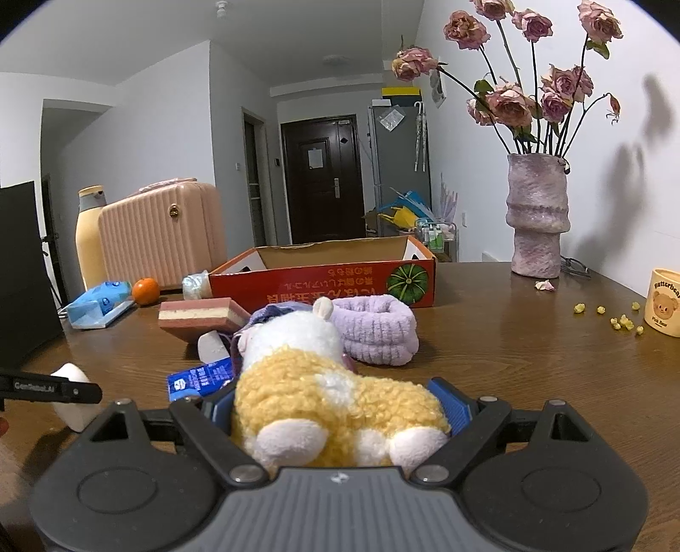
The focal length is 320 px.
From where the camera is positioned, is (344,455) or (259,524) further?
(344,455)

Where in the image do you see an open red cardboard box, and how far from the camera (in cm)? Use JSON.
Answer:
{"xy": [323, 283], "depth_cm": 43.1}

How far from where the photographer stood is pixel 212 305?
12.95 inches

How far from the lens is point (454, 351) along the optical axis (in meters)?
0.318

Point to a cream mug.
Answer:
(663, 302)

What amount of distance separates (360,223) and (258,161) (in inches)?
71.99

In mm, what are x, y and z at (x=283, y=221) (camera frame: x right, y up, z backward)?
(-873, 1309, -4663)

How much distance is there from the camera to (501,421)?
0.077m

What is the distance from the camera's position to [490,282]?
523 millimetres

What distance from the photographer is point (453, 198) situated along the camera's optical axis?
201.4 centimetres

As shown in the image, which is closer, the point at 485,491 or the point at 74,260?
the point at 485,491

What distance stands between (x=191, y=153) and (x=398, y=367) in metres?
3.048

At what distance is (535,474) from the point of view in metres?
0.049

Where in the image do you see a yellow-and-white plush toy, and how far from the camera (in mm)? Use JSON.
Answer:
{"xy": [323, 395], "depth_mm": 100}

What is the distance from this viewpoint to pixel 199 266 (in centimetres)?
61.9

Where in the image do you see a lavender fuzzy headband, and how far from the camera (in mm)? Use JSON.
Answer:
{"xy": [374, 329], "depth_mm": 288}

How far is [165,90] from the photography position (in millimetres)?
2258

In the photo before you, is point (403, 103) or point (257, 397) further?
point (403, 103)

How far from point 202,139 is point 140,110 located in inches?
37.86

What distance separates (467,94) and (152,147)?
287.8cm

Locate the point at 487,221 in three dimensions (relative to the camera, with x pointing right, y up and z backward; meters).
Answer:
(0.718, 0.418, -1.394)
